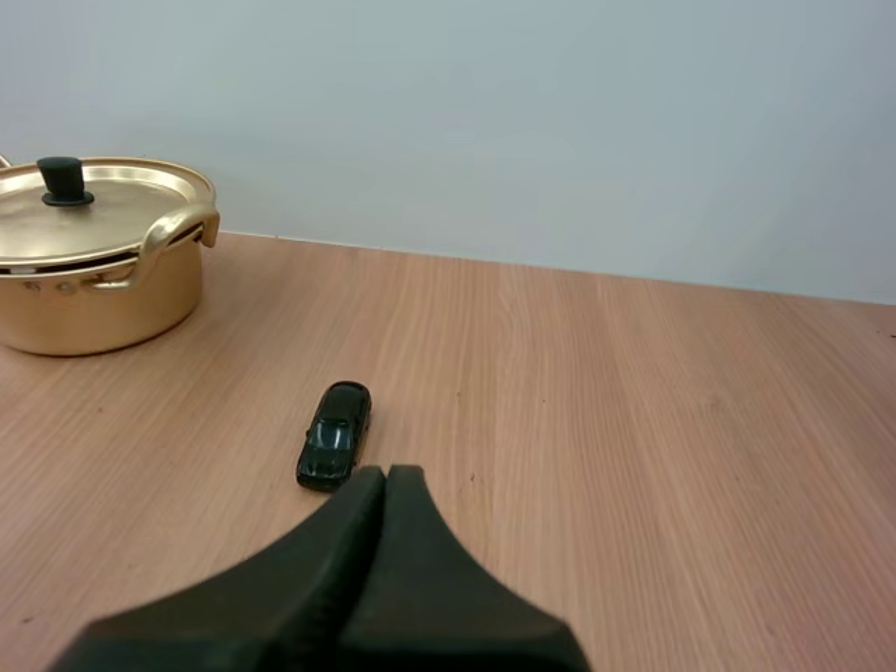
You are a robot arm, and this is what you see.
The width of the car near 335,436 is 1.1 inches.
From the lens, the pot near 91,268 is about 11.5 inches away.
